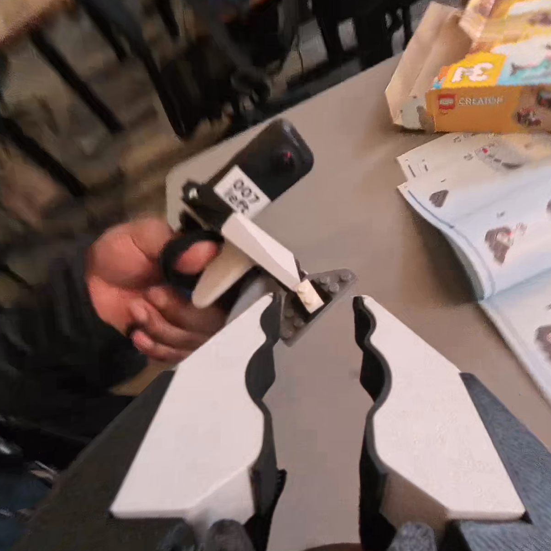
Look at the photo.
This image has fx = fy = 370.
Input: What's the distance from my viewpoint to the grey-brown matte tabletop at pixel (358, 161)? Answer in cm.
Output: Estimated at 40.8 cm.
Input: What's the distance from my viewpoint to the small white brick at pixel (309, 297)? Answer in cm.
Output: Estimated at 17.5 cm.
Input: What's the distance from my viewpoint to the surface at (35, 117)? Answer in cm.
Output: Estimated at 342.0 cm.
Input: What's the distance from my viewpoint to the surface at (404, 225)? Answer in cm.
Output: Estimated at 33.4 cm.
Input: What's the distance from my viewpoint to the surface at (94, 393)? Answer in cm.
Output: Estimated at 36.9 cm.
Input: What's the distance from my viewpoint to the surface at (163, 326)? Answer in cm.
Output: Estimated at 25.7 cm.
